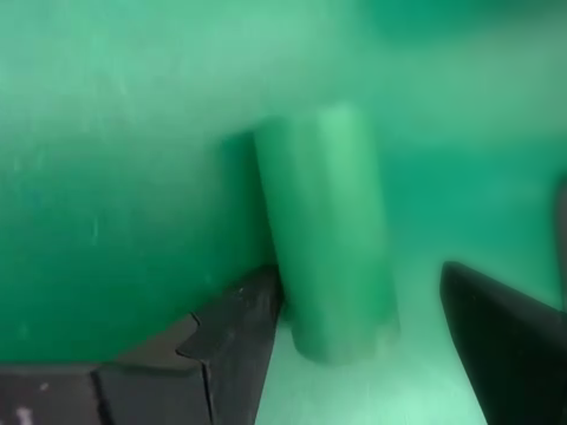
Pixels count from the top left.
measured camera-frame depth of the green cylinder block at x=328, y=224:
9.0 cm
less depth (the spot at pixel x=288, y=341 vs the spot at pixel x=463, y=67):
the spot at pixel x=288, y=341
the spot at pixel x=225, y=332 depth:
6.8 cm
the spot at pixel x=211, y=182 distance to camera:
9.5 cm
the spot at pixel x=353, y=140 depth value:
9.2 cm
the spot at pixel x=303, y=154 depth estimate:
8.9 cm
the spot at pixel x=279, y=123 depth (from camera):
9.0 cm
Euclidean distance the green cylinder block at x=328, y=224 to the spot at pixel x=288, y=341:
4.0 cm
